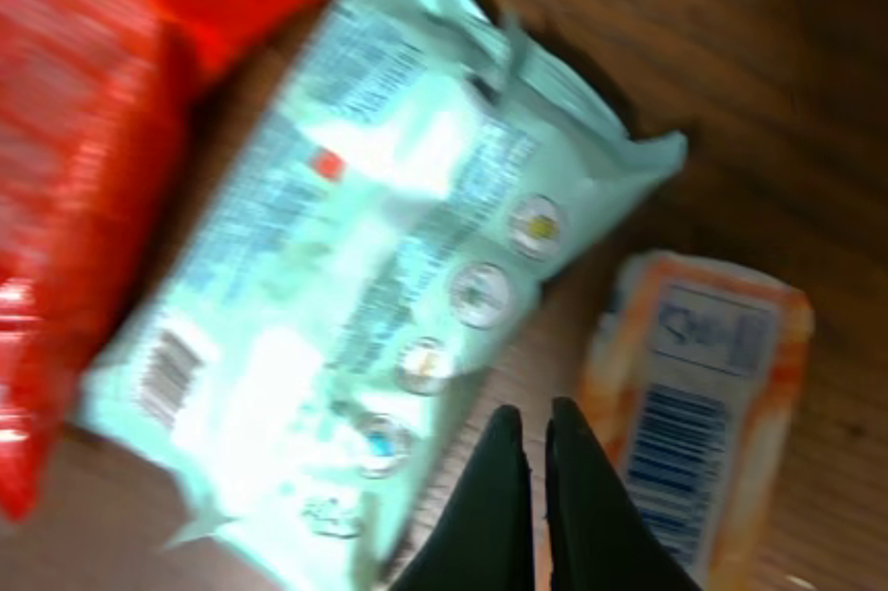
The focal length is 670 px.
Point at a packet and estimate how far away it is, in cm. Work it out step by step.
Position in the image: (440, 166)
Edges: (190, 504), (531, 41)
Size in pixels = √((531 − 190)² + (504 − 41)²) = 575 px
True size ≈ 12.4 cm
Depth = focal length × true size ÷ size in pixels = 670 × 12.4 ÷ 575 = 14.4 cm
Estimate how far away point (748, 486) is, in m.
0.099
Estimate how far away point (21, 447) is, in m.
0.139
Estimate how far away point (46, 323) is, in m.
0.135
